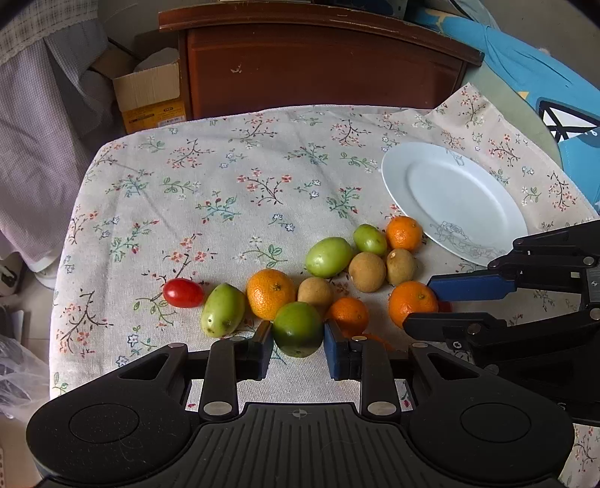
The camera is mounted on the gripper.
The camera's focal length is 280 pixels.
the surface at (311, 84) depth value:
34.1 centimeters
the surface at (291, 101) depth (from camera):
35.9 centimeters
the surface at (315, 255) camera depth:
20.4 centimeters
